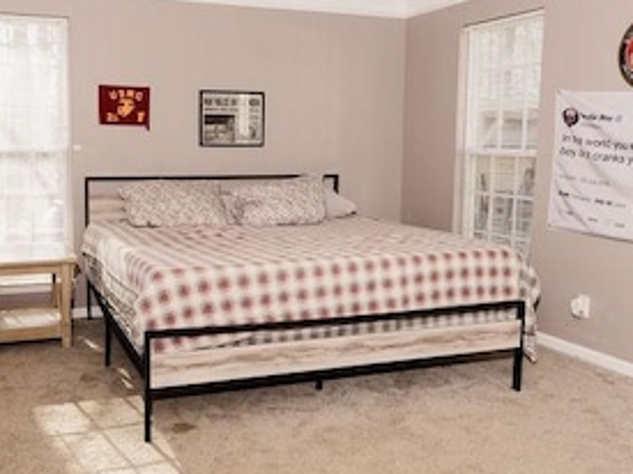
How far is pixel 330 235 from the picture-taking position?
13.7 feet

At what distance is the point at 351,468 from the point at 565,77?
2759mm

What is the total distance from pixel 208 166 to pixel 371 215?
1.46 metres

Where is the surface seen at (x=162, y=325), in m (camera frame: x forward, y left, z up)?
(2.91, 0.67, -0.38)

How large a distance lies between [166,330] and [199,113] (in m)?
2.50

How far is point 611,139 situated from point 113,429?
3051 millimetres

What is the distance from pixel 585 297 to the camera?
429 cm

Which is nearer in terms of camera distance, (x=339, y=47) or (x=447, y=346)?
(x=447, y=346)

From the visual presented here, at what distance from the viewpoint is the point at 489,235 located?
5.14 metres

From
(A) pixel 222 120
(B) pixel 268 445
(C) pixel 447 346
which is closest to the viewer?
(B) pixel 268 445

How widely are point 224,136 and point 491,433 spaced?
115 inches

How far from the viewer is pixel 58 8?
14.8ft

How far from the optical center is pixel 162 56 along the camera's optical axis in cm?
485

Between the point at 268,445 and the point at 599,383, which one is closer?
the point at 268,445

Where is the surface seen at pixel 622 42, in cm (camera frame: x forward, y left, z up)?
(400, -164, 107)

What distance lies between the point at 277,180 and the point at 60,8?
1.95 meters

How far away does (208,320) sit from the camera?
3003 millimetres

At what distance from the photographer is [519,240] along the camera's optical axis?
15.9ft

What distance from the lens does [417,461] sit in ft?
9.49

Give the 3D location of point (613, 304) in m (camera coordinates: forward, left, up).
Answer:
(4.13, -1.63, -0.37)

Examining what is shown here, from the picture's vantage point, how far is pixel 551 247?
4513mm

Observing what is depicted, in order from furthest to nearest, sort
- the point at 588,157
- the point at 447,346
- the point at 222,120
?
the point at 222,120 → the point at 588,157 → the point at 447,346

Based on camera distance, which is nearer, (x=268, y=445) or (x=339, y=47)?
(x=268, y=445)
